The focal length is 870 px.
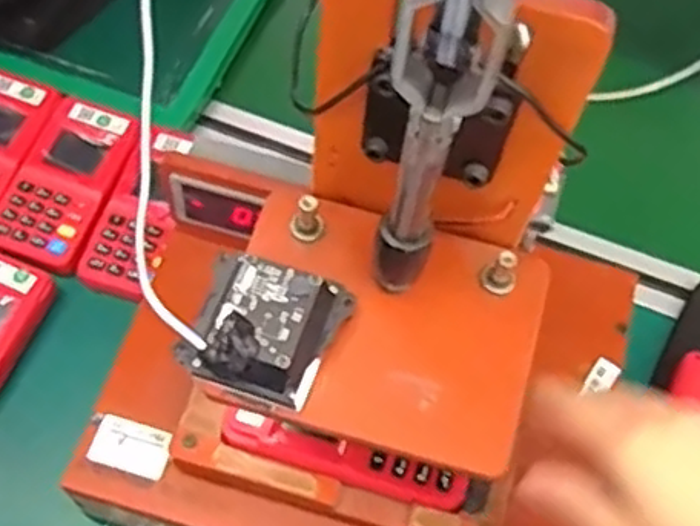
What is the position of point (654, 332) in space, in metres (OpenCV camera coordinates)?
(0.199, 0.047, 0.572)

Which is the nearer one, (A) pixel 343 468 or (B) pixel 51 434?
(A) pixel 343 468

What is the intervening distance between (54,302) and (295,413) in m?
0.250

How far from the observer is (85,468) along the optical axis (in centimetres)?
44.2

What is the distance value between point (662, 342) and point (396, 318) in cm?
25.9

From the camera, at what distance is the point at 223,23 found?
2.144 ft

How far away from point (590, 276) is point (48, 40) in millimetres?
401

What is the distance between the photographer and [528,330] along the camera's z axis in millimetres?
386

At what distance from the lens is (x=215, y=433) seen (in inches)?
16.67

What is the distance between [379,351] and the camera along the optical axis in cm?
38.0

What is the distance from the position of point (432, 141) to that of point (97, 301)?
32.5 cm

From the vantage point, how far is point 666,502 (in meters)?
0.320

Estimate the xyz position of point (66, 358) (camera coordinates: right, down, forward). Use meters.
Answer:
(-0.180, 0.062, 0.548)

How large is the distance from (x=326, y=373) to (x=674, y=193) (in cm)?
83.6

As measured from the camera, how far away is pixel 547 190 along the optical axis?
15.27 inches

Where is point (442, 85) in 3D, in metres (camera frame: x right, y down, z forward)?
(0.031, -0.058, 0.296)

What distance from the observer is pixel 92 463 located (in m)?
0.442

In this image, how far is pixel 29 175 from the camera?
576mm

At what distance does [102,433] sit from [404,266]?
7.53 inches

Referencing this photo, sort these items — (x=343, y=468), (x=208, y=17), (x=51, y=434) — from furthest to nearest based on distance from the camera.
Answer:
1. (x=208, y=17)
2. (x=51, y=434)
3. (x=343, y=468)

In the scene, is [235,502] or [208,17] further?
[208,17]

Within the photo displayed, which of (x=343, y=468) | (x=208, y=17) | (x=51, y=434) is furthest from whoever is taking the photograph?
(x=208, y=17)
